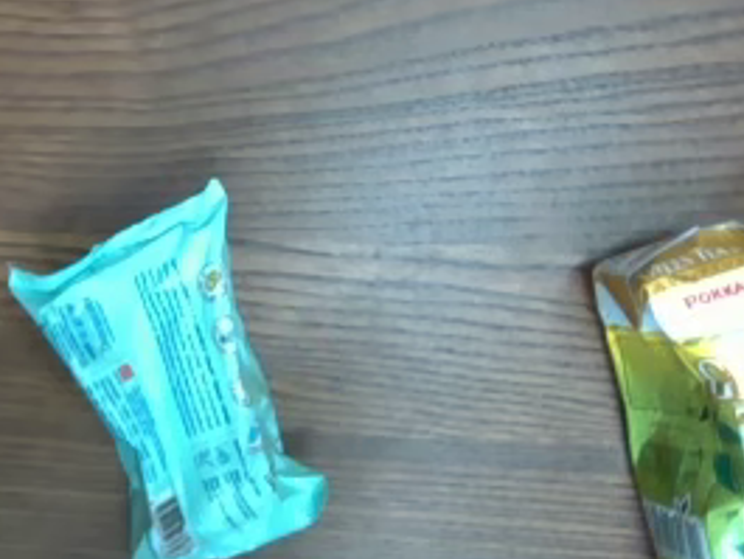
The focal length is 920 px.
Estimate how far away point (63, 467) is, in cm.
34.6
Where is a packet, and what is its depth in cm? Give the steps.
Pixel: (133, 313)
Endpoints: (115, 236), (247, 552)
Span in the image = √((247 - 115)² + (552 - 236)²) = 342 px
Real span ≈ 11.9 cm
Distance from the camera = focal length × real span / span in the image = 920 × 11.9 / 342 = 32.0 cm
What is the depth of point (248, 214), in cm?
34.5
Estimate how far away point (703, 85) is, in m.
0.34
